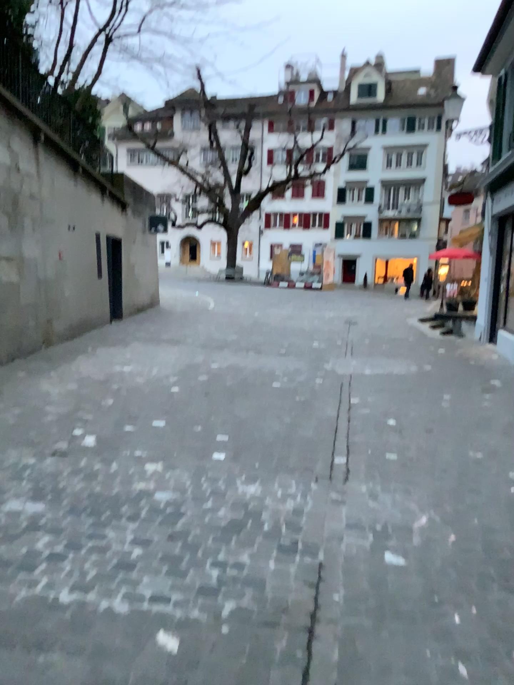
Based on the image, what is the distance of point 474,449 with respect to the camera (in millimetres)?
4195

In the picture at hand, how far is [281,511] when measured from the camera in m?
3.12

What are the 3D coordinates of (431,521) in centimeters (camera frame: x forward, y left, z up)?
(300, -93, -99)

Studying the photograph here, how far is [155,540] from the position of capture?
270 centimetres

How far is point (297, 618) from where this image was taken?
2.16 metres

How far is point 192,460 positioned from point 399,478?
1.37m

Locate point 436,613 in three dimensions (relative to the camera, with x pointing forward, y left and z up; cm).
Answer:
(219, -70, -108)

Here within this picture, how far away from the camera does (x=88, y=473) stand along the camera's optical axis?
3.49 m

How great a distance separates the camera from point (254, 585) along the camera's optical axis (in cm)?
236

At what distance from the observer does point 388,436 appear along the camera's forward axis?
461 cm

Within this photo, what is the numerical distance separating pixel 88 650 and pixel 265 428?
288 centimetres

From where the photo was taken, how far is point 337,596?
2.31m

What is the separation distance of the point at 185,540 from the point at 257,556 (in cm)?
37

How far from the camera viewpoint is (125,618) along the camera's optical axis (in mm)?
2094

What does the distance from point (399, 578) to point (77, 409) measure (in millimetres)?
3284

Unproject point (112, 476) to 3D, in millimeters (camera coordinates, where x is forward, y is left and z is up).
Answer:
(3475, 880, -868)
